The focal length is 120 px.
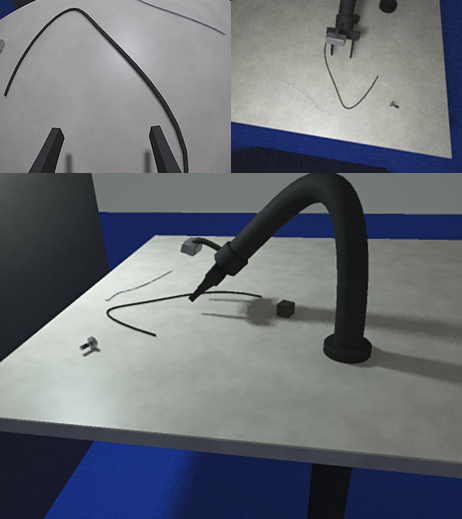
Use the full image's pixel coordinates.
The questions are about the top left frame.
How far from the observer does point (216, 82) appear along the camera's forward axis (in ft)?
0.416

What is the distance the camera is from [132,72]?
0.137 meters

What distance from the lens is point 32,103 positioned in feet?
0.437

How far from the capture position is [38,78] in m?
0.143

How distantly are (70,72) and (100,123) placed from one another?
0.071m

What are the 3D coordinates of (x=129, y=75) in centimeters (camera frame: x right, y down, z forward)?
(1.6, -1.3, 13.7)

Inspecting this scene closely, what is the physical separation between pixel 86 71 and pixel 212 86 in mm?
166

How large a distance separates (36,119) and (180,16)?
0.885 ft

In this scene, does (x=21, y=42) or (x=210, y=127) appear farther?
(x=21, y=42)

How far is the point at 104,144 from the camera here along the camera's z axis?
11.5 cm

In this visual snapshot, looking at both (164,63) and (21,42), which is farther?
(21,42)

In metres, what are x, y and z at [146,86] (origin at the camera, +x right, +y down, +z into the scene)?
(0.035, 0.000, 0.131)

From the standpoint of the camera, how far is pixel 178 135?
0.109 meters

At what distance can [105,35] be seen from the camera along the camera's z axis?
0.151 metres

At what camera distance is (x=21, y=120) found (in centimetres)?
12.6

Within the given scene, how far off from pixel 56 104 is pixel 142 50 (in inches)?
4.89

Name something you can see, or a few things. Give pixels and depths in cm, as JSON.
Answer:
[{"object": "bolt", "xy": [0, 44], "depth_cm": 16.1}]
